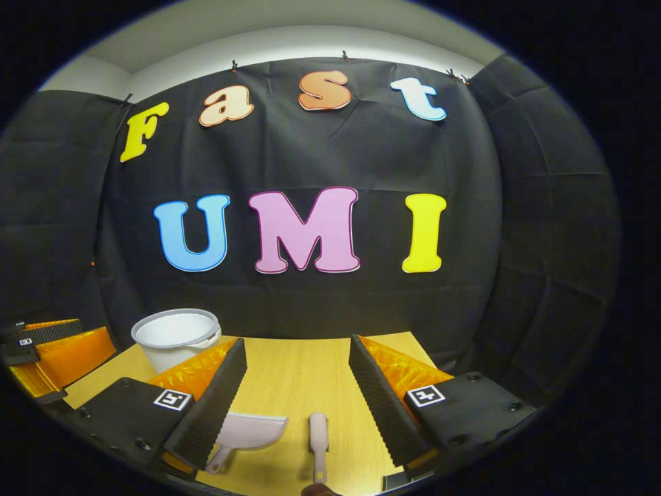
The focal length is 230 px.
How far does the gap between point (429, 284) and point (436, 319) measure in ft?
0.514

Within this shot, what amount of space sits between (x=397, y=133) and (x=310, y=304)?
61.0 cm

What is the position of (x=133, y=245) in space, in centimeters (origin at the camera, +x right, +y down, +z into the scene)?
(-62.0, -1.4, 49.3)

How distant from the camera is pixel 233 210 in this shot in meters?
0.543

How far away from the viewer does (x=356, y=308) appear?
2.024 feet

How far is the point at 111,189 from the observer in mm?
424

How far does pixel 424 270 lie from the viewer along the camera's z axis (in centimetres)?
60.3

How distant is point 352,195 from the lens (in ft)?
1.795

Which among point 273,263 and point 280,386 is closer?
point 280,386

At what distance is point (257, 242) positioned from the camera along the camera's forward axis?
569 mm

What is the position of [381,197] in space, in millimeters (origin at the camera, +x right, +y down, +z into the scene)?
(136, -149, 554)

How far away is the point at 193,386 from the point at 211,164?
24.67 inches

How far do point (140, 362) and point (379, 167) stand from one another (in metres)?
0.913

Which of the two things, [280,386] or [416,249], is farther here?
[416,249]

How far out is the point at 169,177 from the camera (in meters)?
0.518

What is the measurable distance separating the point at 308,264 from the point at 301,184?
23.9cm

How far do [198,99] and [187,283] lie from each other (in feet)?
2.281

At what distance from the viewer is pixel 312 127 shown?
51.3 cm

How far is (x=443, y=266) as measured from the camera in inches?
23.92

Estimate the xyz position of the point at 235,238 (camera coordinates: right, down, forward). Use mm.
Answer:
(-259, -32, 559)

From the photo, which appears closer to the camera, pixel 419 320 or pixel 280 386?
pixel 280 386
